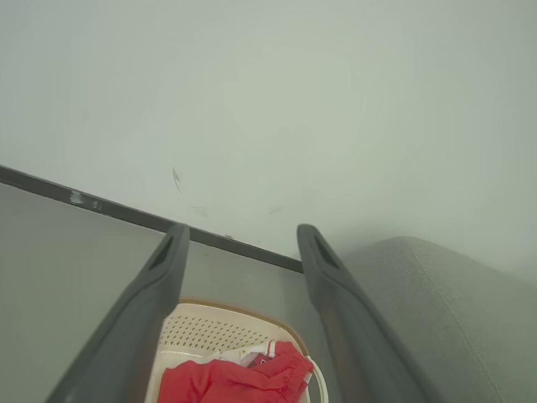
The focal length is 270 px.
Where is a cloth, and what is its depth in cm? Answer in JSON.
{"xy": [217, 381], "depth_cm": 43.5}
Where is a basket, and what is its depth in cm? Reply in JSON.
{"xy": [207, 328], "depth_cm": 47.3}
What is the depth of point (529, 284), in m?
0.681
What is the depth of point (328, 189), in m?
0.646
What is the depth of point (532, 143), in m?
0.571
